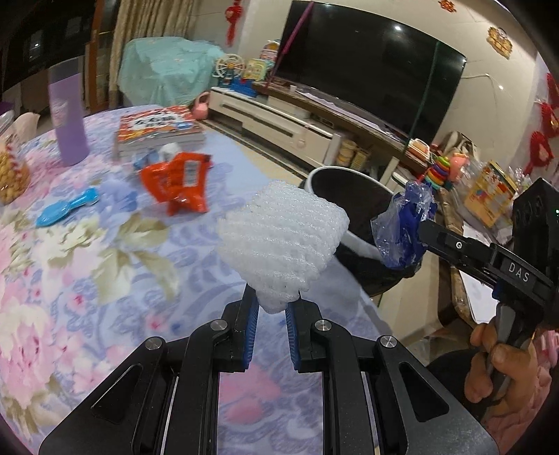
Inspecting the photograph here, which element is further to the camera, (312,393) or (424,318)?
(424,318)

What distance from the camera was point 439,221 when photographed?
558 millimetres

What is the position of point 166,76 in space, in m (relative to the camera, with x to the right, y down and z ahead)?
(-0.793, -1.183, 1.208)

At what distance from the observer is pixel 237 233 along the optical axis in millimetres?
96

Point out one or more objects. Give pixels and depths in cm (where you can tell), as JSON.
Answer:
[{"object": "blue hairbrush", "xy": [67, 210]}, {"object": "white foam net sleeve", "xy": [282, 241]}, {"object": "orange snack wrapper", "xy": [179, 181], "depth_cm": 21.3}, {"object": "purple bottle", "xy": [67, 111]}, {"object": "flowered tablecloth", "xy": [88, 280], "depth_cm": 14.9}]

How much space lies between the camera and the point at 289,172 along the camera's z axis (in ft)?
4.372

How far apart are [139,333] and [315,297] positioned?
0.164 m

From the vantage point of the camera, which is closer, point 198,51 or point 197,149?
point 197,149

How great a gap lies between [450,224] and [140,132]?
0.809 metres

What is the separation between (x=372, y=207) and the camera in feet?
1.251

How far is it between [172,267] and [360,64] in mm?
1445

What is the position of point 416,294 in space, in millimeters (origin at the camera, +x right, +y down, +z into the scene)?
(473, 206, 554)

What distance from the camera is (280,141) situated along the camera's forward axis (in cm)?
137.3

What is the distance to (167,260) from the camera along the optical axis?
0.625ft

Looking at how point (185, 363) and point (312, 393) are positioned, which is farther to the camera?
point (312, 393)

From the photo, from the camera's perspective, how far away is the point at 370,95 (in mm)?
1020

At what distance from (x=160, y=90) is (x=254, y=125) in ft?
2.660

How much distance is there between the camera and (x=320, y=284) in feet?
0.695
